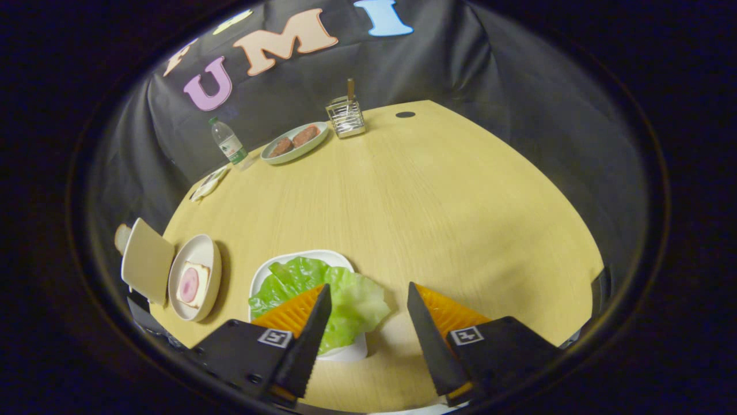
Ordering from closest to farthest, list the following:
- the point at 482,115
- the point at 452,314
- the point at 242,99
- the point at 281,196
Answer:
the point at 452,314
the point at 281,196
the point at 242,99
the point at 482,115

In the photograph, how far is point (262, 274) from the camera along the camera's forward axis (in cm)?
20.3

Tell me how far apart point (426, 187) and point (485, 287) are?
174 millimetres

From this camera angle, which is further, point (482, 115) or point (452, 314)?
point (482, 115)

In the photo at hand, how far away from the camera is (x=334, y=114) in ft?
1.355

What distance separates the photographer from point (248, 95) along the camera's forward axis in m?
0.499

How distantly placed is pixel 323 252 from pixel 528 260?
23.6 centimetres

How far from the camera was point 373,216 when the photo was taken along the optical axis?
246 mm

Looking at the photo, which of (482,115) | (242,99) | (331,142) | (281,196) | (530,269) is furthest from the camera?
(482,115)

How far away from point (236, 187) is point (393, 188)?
1.447 feet

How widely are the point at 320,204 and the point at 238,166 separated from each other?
439 mm

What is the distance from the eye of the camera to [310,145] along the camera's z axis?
0.417 metres

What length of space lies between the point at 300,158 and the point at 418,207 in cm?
34.3

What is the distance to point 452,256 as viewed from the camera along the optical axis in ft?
0.600

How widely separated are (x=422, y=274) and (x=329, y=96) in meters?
0.778

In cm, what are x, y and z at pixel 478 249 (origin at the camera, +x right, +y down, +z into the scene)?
(11.4, 4.3, 18.0)

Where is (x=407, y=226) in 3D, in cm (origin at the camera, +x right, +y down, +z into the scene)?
(4.1, 1.5, 22.3)

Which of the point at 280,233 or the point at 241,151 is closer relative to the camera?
the point at 280,233

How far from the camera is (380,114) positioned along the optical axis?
553 mm

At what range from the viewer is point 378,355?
0.125m

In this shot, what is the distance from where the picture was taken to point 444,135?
37.3 cm

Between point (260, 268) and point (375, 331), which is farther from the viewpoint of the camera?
point (260, 268)

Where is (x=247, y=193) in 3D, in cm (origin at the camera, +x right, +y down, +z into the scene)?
(-30.0, -5.9, 37.8)
